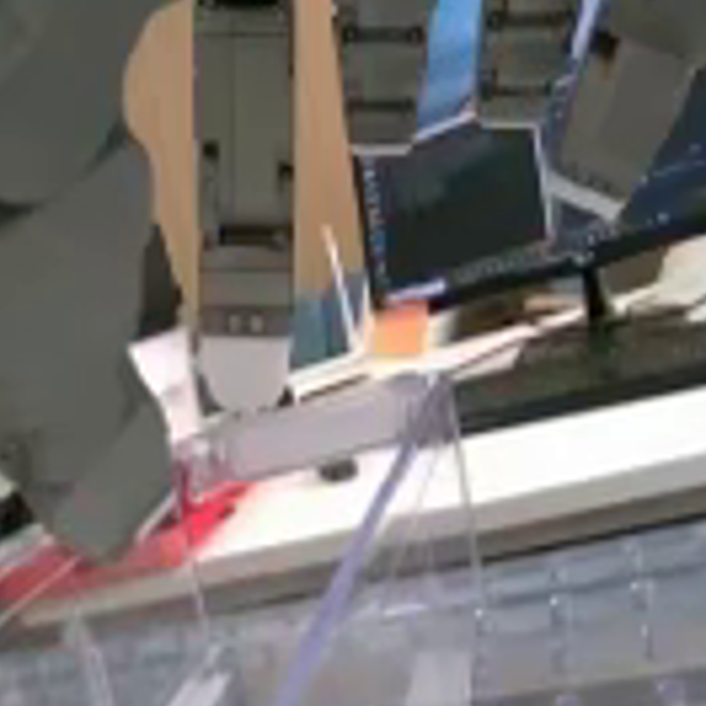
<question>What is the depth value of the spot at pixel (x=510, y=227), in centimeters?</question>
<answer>~90.9 centimeters</answer>
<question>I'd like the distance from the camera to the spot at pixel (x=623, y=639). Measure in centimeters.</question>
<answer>~20.4 centimeters</answer>
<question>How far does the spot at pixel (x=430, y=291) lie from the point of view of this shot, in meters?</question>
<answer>~0.950 meters</answer>
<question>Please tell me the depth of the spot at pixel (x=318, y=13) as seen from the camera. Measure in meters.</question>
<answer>~2.655 meters</answer>
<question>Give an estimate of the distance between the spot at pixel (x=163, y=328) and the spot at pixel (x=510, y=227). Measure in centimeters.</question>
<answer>~61.9 centimeters</answer>
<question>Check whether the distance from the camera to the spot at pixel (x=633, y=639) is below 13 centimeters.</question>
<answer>no</answer>
